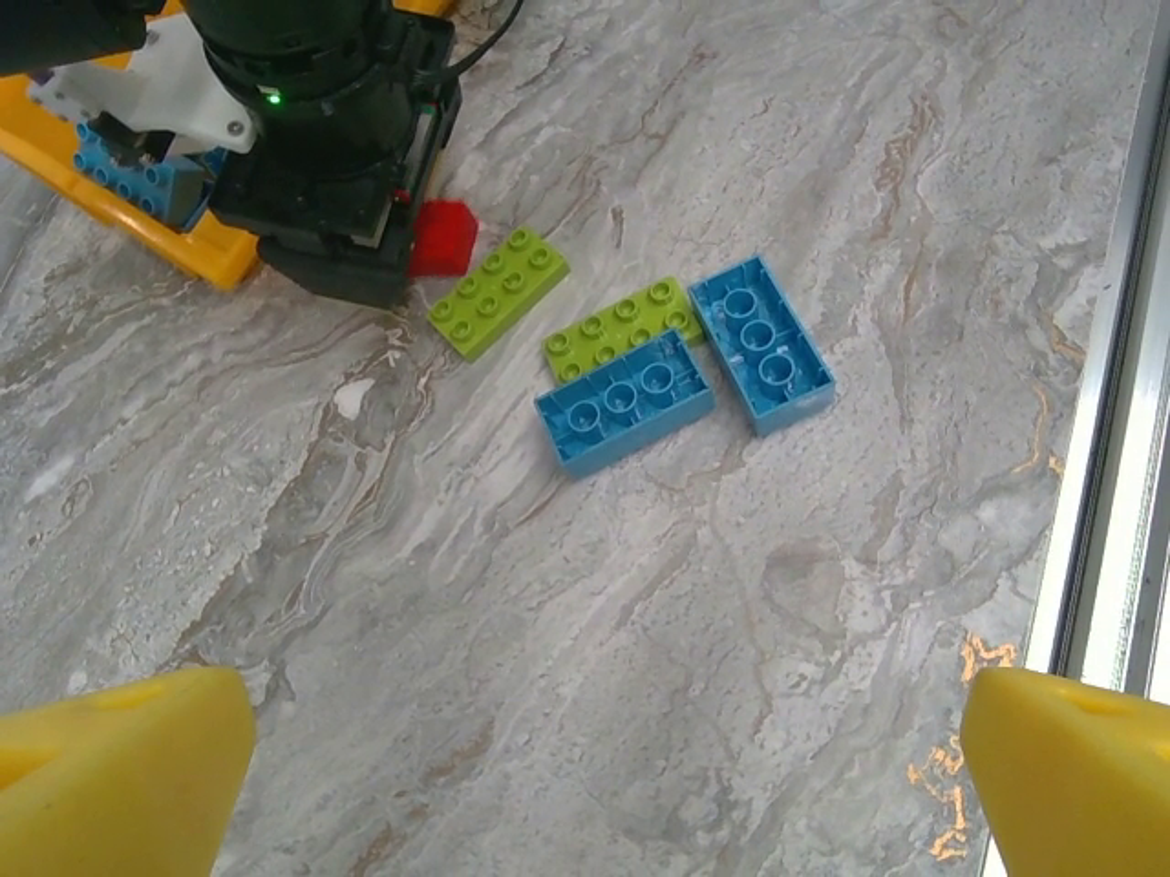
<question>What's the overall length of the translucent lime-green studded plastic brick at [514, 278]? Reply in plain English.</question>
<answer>Probably 6.2 centimeters.</answer>
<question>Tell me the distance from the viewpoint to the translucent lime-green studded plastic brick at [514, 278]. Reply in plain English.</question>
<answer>About 32.5 centimeters.</answer>
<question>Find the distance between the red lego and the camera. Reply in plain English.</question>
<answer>33.8 centimeters, roughly.</answer>
